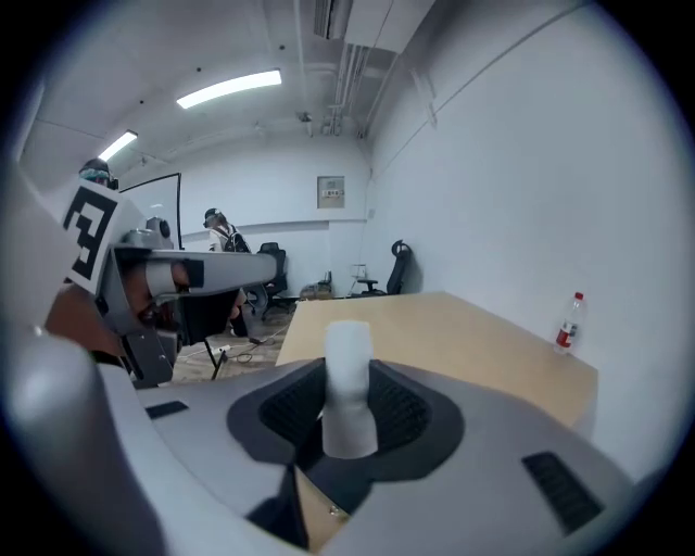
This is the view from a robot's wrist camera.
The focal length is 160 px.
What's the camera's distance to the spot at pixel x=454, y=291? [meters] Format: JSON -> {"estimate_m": 1.02}
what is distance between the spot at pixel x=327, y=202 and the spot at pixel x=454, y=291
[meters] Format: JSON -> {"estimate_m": 2.43}
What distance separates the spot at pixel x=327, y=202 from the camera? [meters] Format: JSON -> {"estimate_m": 2.66}
